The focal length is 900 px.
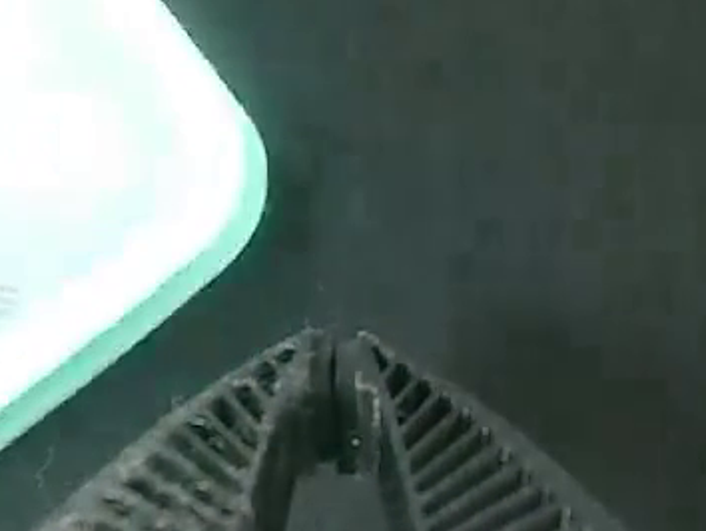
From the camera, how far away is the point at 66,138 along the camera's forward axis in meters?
0.191

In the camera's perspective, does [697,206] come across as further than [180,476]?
Yes

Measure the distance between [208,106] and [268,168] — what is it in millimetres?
17

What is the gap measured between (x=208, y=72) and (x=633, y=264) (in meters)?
0.092

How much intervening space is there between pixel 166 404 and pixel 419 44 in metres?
0.089

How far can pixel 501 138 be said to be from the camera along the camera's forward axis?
0.180m

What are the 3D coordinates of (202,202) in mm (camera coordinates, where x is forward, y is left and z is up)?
(177, 29, 12)

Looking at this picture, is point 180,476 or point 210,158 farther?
point 210,158

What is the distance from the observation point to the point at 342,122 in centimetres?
18.6

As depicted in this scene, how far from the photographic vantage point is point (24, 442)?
17.8 cm

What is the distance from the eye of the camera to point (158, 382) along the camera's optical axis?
17.8cm

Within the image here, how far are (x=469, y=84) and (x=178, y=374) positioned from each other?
0.269 feet

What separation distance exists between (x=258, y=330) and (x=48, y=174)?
55 millimetres

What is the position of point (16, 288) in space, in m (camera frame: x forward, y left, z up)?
(0.183, 0.066, -0.004)

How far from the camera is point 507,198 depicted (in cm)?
17.7

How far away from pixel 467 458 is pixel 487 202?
7.9 centimetres

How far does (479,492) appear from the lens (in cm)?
9.9

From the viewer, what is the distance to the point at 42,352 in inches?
6.66

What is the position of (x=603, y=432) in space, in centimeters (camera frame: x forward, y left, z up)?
(16.5, -4.6, -3.1)

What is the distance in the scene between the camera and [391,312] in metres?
0.175

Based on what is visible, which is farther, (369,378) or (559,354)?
(559,354)
